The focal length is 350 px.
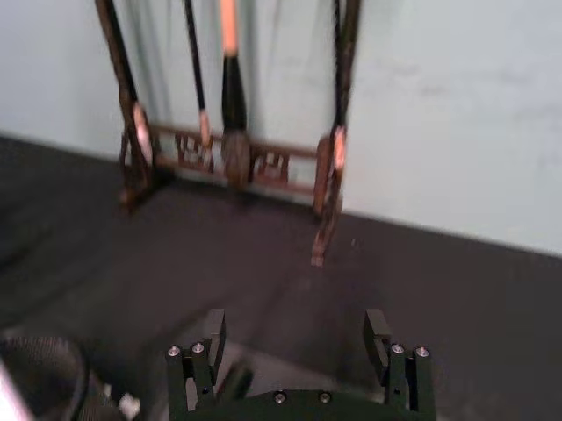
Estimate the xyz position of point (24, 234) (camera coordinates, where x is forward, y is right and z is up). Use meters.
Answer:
(0.412, -0.307, -0.029)

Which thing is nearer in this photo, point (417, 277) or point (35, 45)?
point (417, 277)

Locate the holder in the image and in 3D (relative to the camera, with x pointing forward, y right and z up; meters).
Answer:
[43, 376], at (0.228, -0.157, -0.111)

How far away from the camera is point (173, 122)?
1.541 ft

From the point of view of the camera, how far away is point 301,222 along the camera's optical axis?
1.379ft

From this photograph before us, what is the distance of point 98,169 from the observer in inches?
20.56

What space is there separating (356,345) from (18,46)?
0.61m

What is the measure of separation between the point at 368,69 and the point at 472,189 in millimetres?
166

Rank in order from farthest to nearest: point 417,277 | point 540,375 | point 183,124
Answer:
1. point 183,124
2. point 417,277
3. point 540,375

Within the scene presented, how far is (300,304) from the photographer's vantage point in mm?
326

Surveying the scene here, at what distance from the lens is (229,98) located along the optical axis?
32.1 centimetres

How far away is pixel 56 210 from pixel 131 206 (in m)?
0.10

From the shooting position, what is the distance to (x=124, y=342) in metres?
0.30

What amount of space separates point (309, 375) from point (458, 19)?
31.4cm

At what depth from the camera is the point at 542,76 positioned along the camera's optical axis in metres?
0.28

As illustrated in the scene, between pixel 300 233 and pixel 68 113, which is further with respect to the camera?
pixel 68 113

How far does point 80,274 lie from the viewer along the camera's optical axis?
0.36 meters

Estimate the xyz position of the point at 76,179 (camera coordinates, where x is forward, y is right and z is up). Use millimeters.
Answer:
(504, -297, 46)
